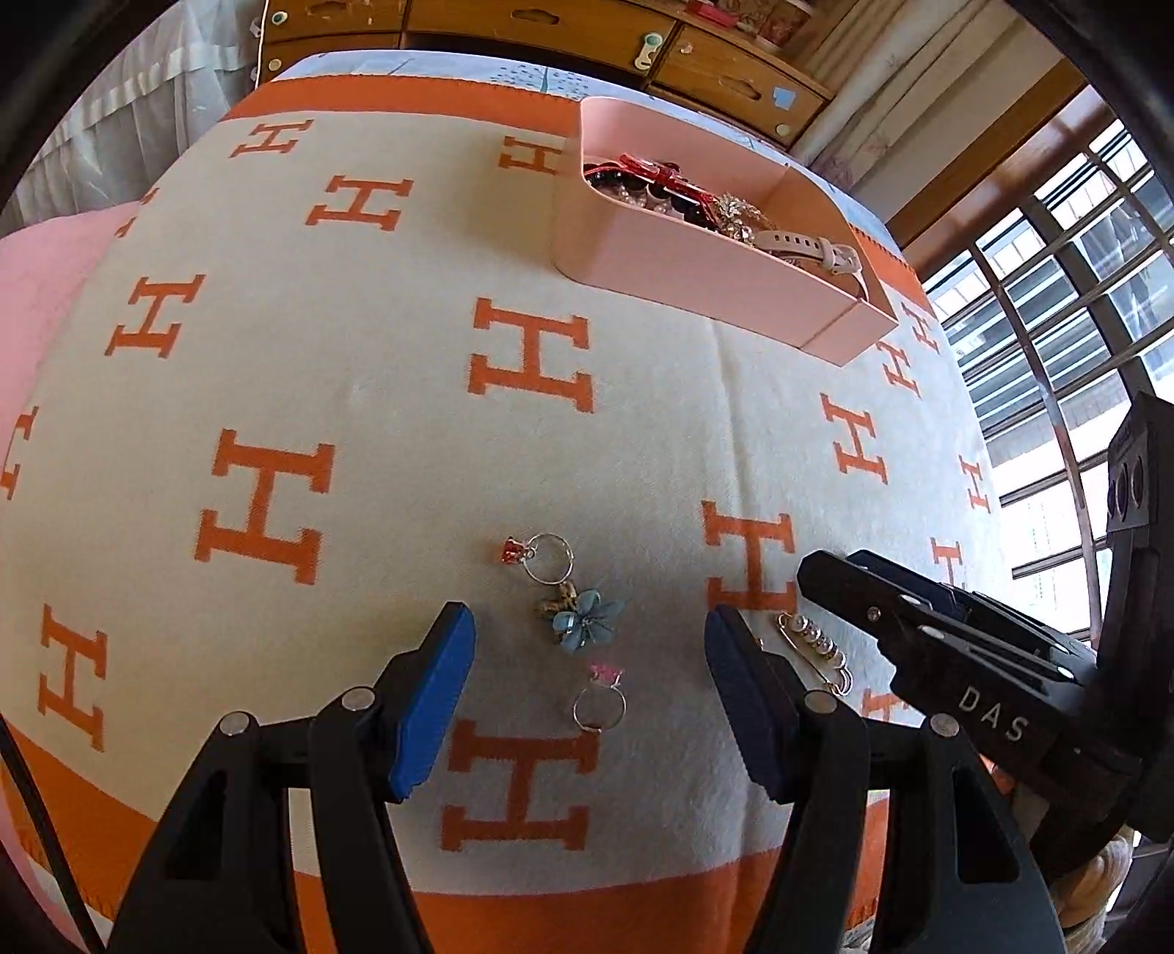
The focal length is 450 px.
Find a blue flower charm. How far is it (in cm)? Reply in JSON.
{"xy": [585, 624], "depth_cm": 12.8}
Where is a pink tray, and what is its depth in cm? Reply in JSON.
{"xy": [617, 246], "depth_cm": 15.9}
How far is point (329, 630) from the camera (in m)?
0.112
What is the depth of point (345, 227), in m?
0.153
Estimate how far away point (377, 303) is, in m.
0.148
